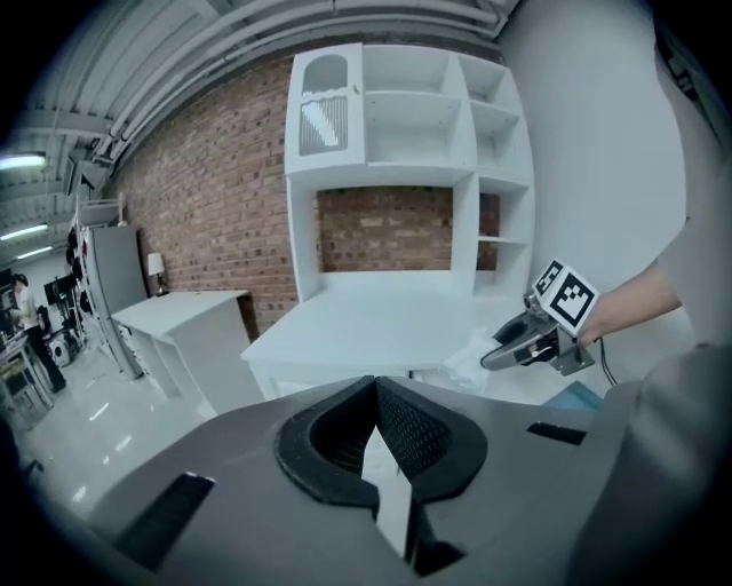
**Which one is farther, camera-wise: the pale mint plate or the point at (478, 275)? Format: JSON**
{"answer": null}

